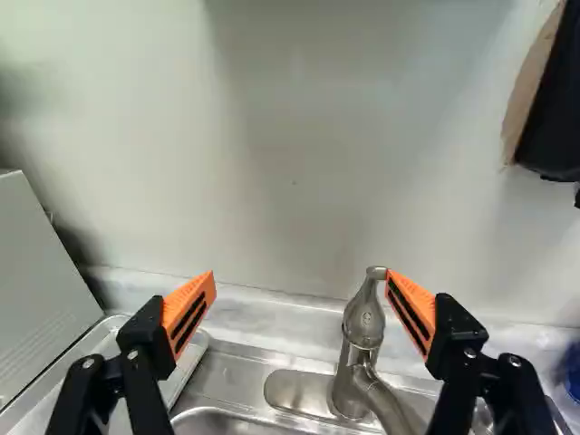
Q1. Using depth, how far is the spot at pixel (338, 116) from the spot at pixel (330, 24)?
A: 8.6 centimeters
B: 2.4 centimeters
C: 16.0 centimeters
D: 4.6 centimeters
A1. A

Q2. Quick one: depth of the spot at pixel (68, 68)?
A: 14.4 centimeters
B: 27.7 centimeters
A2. B

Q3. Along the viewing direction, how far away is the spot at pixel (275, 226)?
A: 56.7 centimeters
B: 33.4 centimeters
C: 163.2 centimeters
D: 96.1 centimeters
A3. B

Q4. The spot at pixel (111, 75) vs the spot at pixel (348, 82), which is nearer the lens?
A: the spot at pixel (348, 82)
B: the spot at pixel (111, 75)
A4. A

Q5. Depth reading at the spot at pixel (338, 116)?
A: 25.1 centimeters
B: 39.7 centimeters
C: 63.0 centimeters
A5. A

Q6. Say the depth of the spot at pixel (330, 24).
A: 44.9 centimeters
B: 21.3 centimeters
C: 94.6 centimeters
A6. B

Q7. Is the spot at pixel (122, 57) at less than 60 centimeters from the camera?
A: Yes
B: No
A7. A

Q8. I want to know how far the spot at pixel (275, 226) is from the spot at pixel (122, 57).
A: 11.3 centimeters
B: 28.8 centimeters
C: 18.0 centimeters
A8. B

